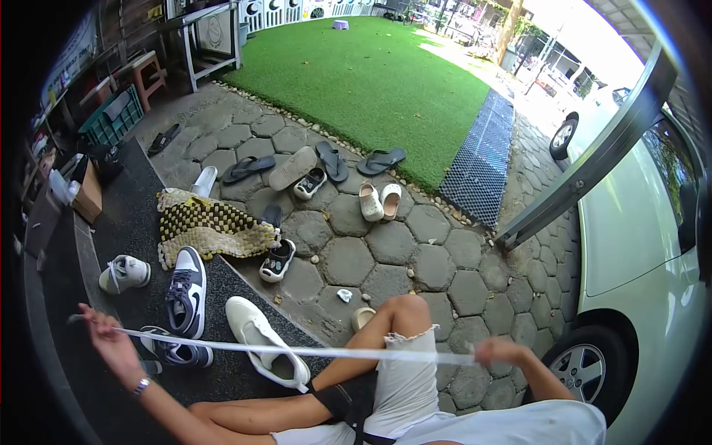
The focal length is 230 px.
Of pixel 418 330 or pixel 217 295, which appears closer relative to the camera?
pixel 418 330

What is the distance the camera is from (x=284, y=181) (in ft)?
2.94

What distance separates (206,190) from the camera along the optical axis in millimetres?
823

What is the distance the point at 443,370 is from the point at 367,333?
0.45 meters

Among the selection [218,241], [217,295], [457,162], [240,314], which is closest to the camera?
[240,314]

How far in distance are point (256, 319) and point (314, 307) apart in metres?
0.27

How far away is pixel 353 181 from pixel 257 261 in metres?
0.54

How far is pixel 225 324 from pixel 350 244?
0.54m

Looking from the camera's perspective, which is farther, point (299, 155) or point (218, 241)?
point (299, 155)

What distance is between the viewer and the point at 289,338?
0.55 metres

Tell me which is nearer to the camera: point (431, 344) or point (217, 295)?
point (431, 344)

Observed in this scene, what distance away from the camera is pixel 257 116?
1130 millimetres

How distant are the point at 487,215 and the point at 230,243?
3.843 feet

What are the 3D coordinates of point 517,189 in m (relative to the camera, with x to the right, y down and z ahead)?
(1.047, -0.272, 1.292)

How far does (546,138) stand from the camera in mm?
2031

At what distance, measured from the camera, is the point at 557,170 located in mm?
1678

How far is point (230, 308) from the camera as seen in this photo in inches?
19.44

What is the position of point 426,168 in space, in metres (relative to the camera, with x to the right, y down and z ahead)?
(0.313, -0.310, 1.112)

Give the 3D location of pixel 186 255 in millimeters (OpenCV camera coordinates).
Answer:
(-534, 79, 528)

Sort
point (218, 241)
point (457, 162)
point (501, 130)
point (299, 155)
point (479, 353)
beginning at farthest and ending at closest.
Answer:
1. point (501, 130)
2. point (457, 162)
3. point (299, 155)
4. point (218, 241)
5. point (479, 353)

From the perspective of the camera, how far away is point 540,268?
1027 millimetres

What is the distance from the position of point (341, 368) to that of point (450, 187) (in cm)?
96.6

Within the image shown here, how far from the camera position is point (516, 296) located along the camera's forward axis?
2.990ft
